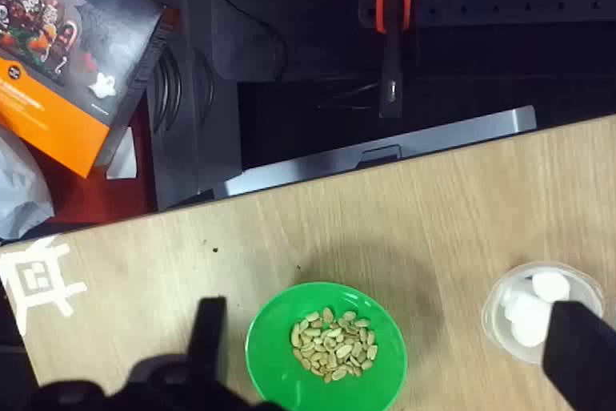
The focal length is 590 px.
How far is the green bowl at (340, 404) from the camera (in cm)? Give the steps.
True size ≈ 16.0 cm
Edge pixels: (258, 313), (397, 395)
Apparent size = √((397 − 258)² + (395 − 313)²) = 161 px
Distance from the camera = focal length × true size / apparent size = 590 × 16.0 / 161 = 58.6 cm
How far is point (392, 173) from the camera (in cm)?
58.3
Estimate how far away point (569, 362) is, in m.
0.149
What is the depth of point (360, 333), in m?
0.622
